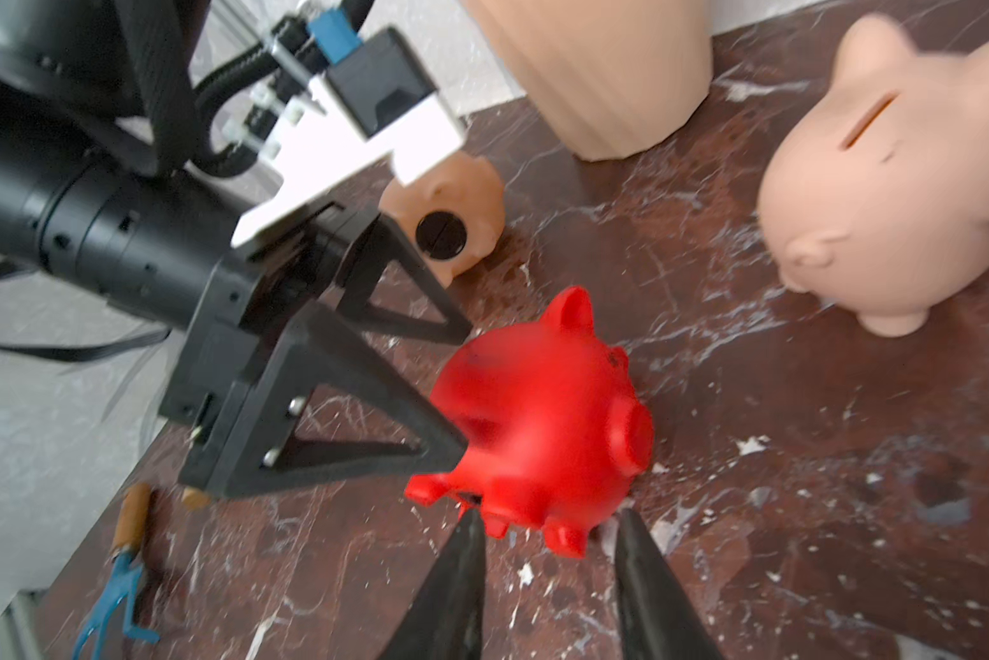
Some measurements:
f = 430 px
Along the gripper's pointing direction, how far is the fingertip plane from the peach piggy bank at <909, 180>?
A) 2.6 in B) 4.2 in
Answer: B
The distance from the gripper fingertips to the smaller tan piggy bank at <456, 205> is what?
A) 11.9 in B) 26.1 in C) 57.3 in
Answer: A
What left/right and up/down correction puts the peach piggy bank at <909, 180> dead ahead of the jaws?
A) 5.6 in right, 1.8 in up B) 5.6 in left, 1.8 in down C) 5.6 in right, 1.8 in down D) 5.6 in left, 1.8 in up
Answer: A
